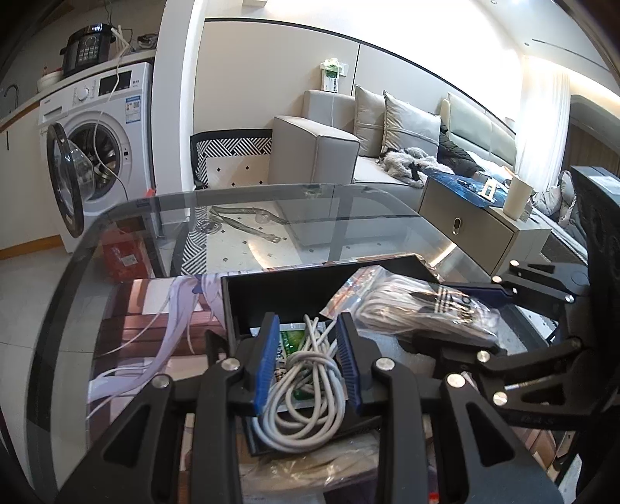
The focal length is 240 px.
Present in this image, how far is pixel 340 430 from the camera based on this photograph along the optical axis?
0.299 ft

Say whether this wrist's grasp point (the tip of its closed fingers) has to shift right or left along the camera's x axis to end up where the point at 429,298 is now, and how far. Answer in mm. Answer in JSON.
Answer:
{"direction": "right", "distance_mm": 80}

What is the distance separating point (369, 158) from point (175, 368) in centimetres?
144.1

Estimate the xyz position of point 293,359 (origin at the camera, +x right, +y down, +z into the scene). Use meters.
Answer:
(-0.009, 0.061, 0.132)

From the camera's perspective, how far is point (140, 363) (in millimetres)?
158

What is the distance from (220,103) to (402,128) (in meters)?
1.109

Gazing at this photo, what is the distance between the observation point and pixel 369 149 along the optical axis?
134.2 centimetres

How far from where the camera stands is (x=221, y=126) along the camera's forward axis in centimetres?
126.8

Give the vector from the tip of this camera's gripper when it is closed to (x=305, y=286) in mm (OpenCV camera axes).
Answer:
(-2, -12, 57)

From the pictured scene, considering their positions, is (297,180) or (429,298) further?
(297,180)

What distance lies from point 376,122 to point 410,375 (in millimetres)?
1513

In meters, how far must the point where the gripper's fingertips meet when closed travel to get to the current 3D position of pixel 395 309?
0.055

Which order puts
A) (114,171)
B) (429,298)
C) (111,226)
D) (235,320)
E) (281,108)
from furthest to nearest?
(281,108), (114,171), (111,226), (235,320), (429,298)

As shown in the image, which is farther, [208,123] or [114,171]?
[208,123]

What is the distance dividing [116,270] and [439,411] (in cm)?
35.5

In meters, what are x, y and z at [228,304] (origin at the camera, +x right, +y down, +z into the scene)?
(-0.050, 0.030, 0.143)

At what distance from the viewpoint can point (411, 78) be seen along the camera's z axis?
1.358 meters

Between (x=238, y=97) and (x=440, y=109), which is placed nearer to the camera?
(x=238, y=97)

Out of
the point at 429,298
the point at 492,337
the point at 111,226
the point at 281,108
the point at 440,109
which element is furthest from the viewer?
the point at 440,109

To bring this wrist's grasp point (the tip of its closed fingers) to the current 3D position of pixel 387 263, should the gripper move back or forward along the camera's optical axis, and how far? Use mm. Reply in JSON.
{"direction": "forward", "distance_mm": 77}

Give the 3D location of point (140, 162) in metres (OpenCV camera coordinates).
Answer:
(-0.696, -0.395, 0.749)

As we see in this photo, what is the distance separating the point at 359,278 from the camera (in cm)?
17.2

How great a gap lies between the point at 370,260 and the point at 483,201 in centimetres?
67.5

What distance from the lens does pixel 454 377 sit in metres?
0.065

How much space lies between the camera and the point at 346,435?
9.6cm

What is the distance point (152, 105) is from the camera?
651 millimetres

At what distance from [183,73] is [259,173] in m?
0.923
